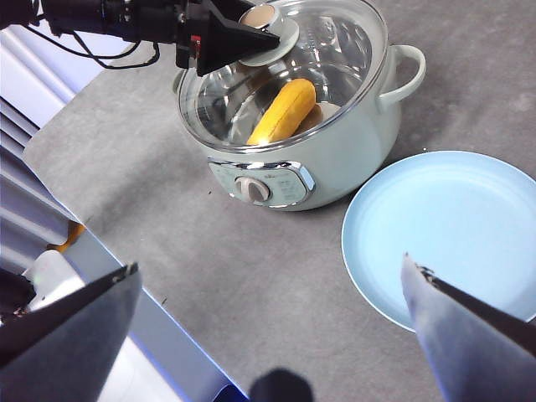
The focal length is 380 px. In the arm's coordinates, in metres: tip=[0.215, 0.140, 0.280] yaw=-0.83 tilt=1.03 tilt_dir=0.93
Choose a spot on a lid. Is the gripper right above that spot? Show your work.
Lid: pixel (339, 50)
Spot straight below the gripper: (359, 398)
Offset right in the image: about 0.035 m (measured in the arm's xy plane; from this camera angle, the point appears left of the landing spot)
Offset up in the image: about 0.365 m
Image right, in the arm's axes = (cos(yaw), sin(yaw)) = (cos(-0.83), sin(-0.83)) = (0.675, -0.738)
Image up, in the arm's axes = (-sin(yaw), cos(yaw)) = (0.738, 0.675)
Move = offset right * image right + offset up * image up = 0.035 * (0.675, -0.738) + 0.365 * (0.738, 0.675) = (0.293, 0.221) m
Goal = tip + move = (0.215, 0.140) + (0.293, 0.221) = (0.508, 0.361) m
Distance to move = sqrt(0.293^2 + 0.221^2) = 0.367 m
Lined up (within 0.02 m)? 0.367 >= 0.02, so no
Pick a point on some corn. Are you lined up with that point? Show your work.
Corn: pixel (295, 100)
Spot straight below the gripper: (359, 398)
Offset right in the image: about -0.026 m
Offset up in the image: about 0.306 m
Image right, in the arm's axes = (cos(yaw), sin(yaw)) = (cos(-0.83), sin(-0.83)) = (0.675, -0.738)
Image up, in the arm's axes = (-sin(yaw), cos(yaw)) = (0.738, 0.675)
Move = offset right * image right + offset up * image up = -0.026 * (0.675, -0.738) + 0.306 * (0.738, 0.675) = (0.208, 0.226) m
Goal = tip + move = (0.215, 0.140) + (0.208, 0.226) = (0.423, 0.366) m
Distance to move = sqrt(0.208^2 + 0.226^2) = 0.307 m
Lined up (within 0.02 m)? 0.307 >= 0.02, so no
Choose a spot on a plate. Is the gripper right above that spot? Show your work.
Plate: pixel (456, 209)
Spot straight below the gripper: (359, 398)
Offset right in the image: about 0.125 m
Offset up in the image: about 0.170 m
Image right, in the arm's axes = (cos(yaw), sin(yaw)) = (cos(-0.83), sin(-0.83)) = (0.675, -0.738)
Image up, in the arm's axes = (-sin(yaw), cos(yaw)) = (0.738, 0.675)
Move = offset right * image right + offset up * image up = 0.125 * (0.675, -0.738) + 0.170 * (0.738, 0.675) = (0.210, 0.023) m
Goal = tip + move = (0.215, 0.140) + (0.210, 0.023) = (0.425, 0.163) m
Distance to move = sqrt(0.210^2 + 0.023^2) = 0.211 m
Lined up (within 0.02 m)? 0.211 >= 0.02, so no
